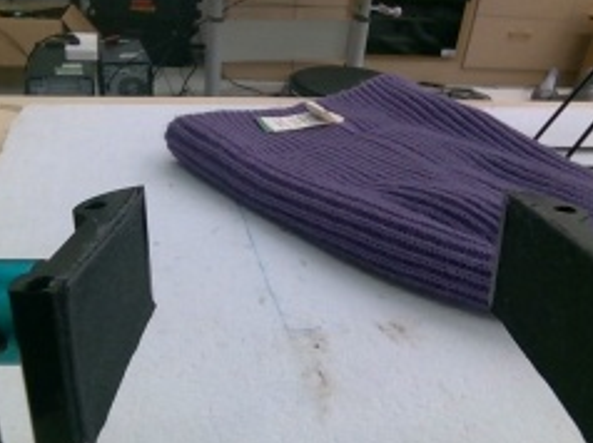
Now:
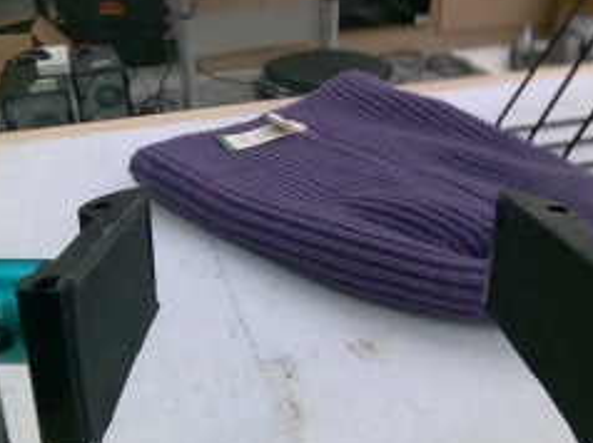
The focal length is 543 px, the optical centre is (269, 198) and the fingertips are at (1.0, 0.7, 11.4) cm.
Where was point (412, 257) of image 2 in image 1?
[452, 244]
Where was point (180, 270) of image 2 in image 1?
[209, 235]
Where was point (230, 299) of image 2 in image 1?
[259, 269]
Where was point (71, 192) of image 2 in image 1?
[102, 153]
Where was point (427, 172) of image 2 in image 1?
[465, 173]
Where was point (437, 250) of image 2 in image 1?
[478, 240]
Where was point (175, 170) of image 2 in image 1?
[213, 140]
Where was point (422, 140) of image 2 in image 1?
[460, 144]
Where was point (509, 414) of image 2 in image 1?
[542, 408]
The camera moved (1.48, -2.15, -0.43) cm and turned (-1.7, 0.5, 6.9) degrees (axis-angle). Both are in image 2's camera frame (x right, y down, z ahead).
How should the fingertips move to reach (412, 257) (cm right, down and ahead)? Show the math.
Match in image 1: (452, 244)
Lens distortion: small
With the camera's turn undone = (452, 244) rotated by (1.7, -0.5, -6.9) degrees = (450, 206)
Disparity in y = 206 − 257 = -51 px
Pixels from centre = 206 − 198 = 8 px
Depth = (focal length × move down − pixels from centre × move ahead) ÷ disparity = (543 × (-2.15) − 8 × (-0.43)) ÷ (-51) = (-1167.45 − (-3.44)) ÷ (-51) = -1164.01 ÷ (-51) = 22.8 cm
Right of the camera = (x − centre x) × depth ÷ focal length = (412 − 269) × 22.8 ÷ 543 = 6.0 cm
Down from the camera = (y − centre y) × depth ÷ focal length = (257 − 198) × 22.8 ÷ 543 = 2.5 cm
From the fingertips = (right, down, depth) − fingertips = (6.0, 2.5, 22.8) − (1.0, 0.7, 11.4) = (5.0, 1.8, 11.4) cm
Is that point where the fingertips would close? no
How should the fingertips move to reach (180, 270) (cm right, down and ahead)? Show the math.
Match in image 1: (209, 235)
Lens distortion: small
With the camera's turn undone = (209, 235) rotated by (1.7, -0.5, -6.9) degrees = (208, 226)
Disparity in y = 226 − 270 = -44 px
Pixels from centre = 226 − 198 = 28 px
Depth = (focal length × move down − pixels from centre × move ahead) ÷ disparity = (543 × (-2.15) − 28 × (-0.43)) ÷ (-44) = (-1167.45 − (-12.04)) ÷ (-44) = -1155.41 ÷ (-44) = 26.3 cm
Right of the camera = (x − centre x) × depth ÷ focal length = (180 − 269) × 26.3 ÷ 543 = -4.3 cm
Down from the camera = (y − centre y) × depth ÷ focal length = (270 − 198) × 26.3 ÷ 543 = 3.5 cm
From the fingertips = (right, down, depth) − fingertips = (-4.3, 3.5, 26.3) − (1.0, 0.7, 11.4) = (-5.3, 2.8, 14.9) cm
Is that point where the fingertips would close? no
